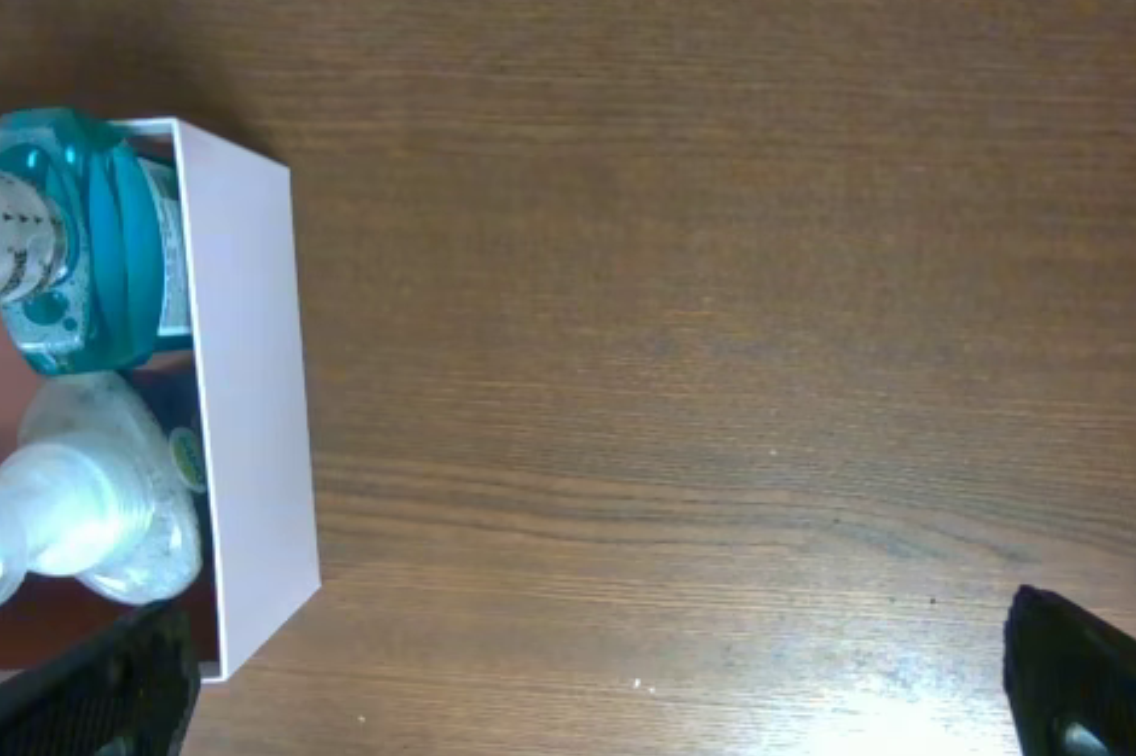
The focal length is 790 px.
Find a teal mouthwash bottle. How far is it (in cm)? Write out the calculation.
Position in the image: (42, 235)
Edges: (3, 117), (22, 353)
Size in the image = sqrt((22 - 3)^2 + (353 - 117)^2) = 237 px
True size ≈ 6.6 cm
Distance = focal length * true size / size in the image = 790 * 6.6 / 237 = 22.0 cm
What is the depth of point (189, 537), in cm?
26.2
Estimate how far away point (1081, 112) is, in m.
0.331
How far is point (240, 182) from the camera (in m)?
0.289
